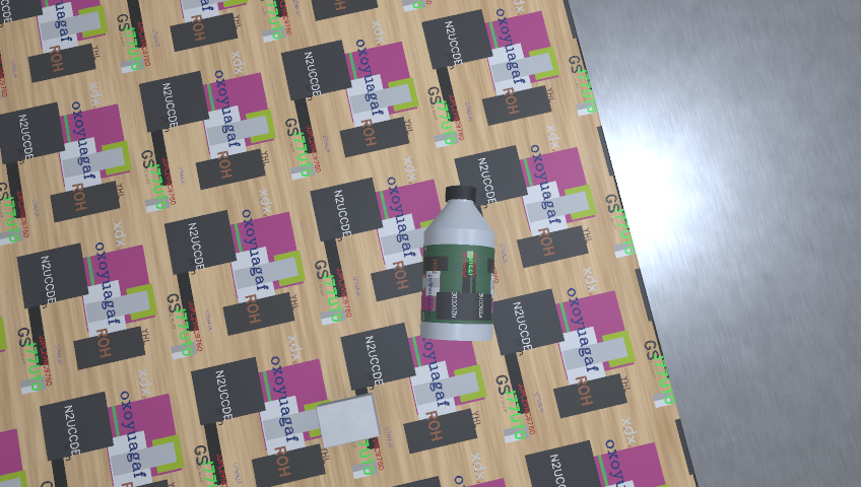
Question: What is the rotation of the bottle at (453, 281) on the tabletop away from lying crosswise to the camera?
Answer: 88 deg

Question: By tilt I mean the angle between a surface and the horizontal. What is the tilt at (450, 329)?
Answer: 12 deg

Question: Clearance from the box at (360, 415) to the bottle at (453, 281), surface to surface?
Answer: 8 cm

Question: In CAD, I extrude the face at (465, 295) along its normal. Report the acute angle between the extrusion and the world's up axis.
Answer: 10 deg

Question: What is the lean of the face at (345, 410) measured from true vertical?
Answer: 90 deg

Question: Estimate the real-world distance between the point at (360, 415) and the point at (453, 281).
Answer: 16 cm

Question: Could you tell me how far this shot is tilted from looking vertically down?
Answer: 6 deg

